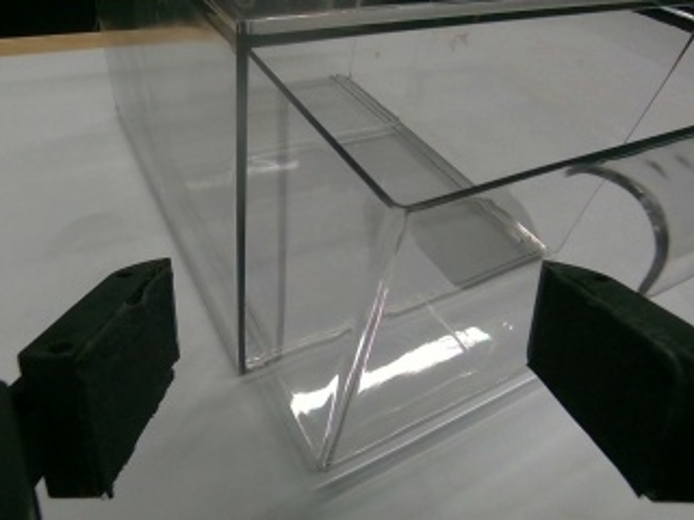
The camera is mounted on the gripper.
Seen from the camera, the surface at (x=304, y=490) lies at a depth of 0.135 m.
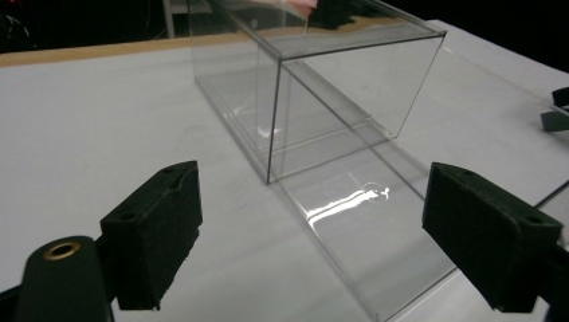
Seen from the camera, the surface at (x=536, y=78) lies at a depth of 0.468 m.
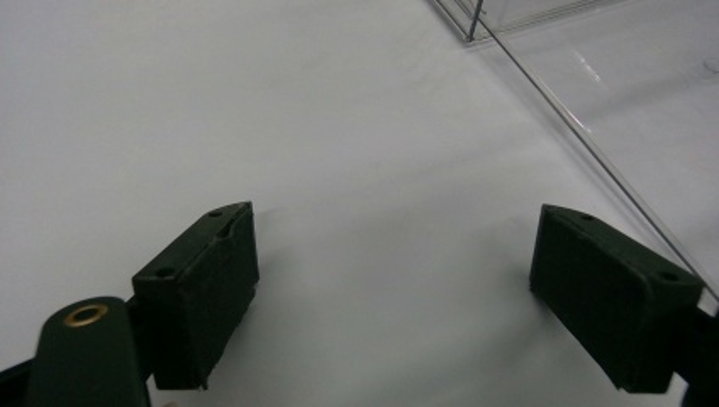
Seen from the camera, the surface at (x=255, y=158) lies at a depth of 0.129 m.
